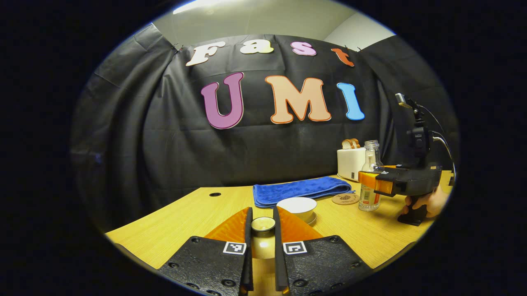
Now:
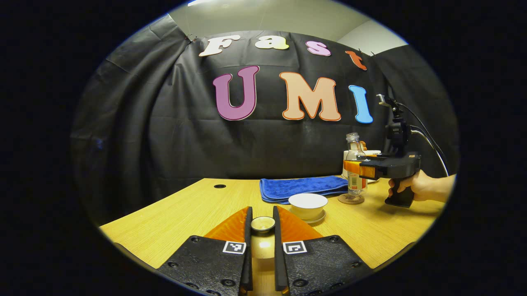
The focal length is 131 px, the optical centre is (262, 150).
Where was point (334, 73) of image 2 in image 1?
[321, 72]
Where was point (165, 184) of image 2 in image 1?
[163, 195]
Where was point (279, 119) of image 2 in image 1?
[268, 124]
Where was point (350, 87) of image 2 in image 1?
[338, 85]
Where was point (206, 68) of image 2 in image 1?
[193, 78]
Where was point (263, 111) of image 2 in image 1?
[251, 117]
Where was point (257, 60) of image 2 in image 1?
[242, 66]
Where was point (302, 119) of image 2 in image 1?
[291, 121]
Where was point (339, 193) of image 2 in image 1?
[333, 194]
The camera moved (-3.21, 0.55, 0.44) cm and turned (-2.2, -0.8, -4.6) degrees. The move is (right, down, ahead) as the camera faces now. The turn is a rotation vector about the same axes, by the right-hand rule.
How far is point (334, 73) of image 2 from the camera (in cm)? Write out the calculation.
Same point in image 1: (321, 72)
Lens distortion: too large to triangulate
Depth ≈ 61.2 cm
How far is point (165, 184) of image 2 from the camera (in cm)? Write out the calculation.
Same point in image 1: (163, 195)
Lens distortion: too large to triangulate
Depth ≈ 54.2 cm
